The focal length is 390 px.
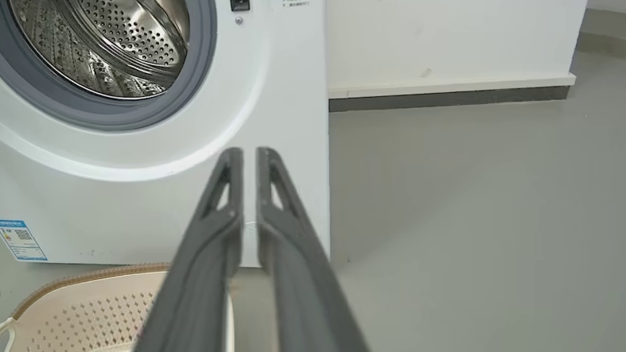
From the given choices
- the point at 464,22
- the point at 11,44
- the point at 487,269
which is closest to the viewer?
the point at 11,44

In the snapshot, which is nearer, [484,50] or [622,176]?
[622,176]

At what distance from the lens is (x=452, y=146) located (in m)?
1.021

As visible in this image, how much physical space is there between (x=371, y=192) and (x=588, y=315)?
0.404 meters

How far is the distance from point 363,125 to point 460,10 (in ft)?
1.203

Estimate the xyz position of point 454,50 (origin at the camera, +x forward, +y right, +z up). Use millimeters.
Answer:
(1076, 363, 330)

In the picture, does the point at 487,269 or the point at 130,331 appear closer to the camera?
the point at 130,331

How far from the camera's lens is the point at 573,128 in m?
1.060

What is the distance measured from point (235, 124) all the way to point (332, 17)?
1.994ft

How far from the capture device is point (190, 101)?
0.515m

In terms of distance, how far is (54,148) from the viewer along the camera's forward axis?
0.554 meters

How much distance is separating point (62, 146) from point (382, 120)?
823mm

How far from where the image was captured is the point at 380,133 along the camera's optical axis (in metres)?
1.080

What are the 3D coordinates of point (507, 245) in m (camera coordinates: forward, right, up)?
(0.781, 0.339, -0.122)

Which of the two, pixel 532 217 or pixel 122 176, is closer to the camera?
pixel 122 176

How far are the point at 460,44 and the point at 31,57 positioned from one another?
3.223ft

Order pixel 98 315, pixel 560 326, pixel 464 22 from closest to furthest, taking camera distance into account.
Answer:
pixel 98 315 → pixel 560 326 → pixel 464 22

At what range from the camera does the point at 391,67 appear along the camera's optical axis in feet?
3.603

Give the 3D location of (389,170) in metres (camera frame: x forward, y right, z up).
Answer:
(0.960, 0.170, 0.016)

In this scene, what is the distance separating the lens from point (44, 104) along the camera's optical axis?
0.512m

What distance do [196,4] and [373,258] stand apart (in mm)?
538

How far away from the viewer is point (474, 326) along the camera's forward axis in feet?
2.159

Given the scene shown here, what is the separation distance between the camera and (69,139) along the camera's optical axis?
545 mm
